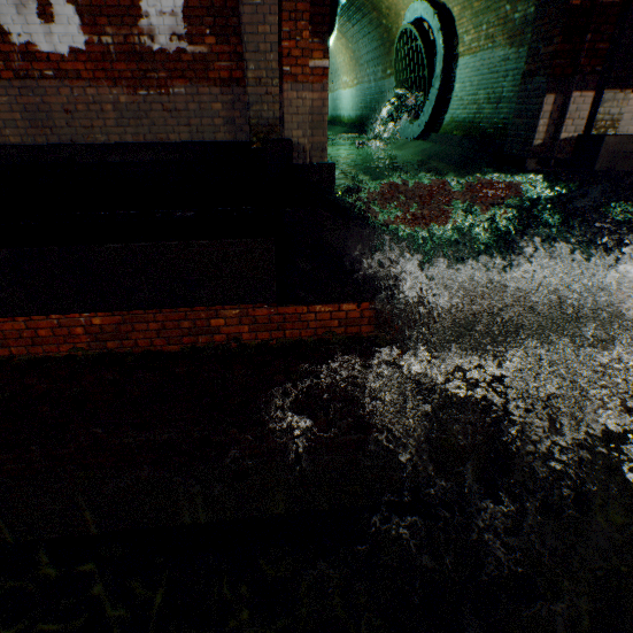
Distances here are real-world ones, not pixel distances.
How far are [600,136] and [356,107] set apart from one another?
1468 centimetres

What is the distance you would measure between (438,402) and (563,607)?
3195 mm

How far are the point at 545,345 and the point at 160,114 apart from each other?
5.88m

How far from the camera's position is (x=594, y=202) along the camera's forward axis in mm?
4733

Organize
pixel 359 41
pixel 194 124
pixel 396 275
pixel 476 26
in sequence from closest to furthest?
1. pixel 396 275
2. pixel 194 124
3. pixel 476 26
4. pixel 359 41

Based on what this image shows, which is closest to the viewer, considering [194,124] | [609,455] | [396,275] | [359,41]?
[396,275]

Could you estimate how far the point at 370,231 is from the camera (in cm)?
360

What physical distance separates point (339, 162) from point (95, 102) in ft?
22.0

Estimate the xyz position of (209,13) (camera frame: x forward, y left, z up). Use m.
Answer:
(4.26, 1.31, 3.71)

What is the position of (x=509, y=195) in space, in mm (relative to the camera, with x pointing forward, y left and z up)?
(5463, -2810, 1784)

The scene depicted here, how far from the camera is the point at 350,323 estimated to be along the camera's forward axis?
410cm

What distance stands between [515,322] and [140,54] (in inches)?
226

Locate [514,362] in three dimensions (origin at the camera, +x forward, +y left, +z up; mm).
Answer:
(5006, -2581, -587)

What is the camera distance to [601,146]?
5.24m

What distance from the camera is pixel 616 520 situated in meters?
6.04

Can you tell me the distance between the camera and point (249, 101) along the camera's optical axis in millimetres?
4636

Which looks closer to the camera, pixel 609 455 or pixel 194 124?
pixel 194 124

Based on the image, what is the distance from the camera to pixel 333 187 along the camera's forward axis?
18.0 feet

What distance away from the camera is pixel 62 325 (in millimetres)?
3606

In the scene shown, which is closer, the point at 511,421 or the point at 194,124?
the point at 194,124

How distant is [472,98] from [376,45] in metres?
7.69

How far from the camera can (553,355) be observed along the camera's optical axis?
3.94m

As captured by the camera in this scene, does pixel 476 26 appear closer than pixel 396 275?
No
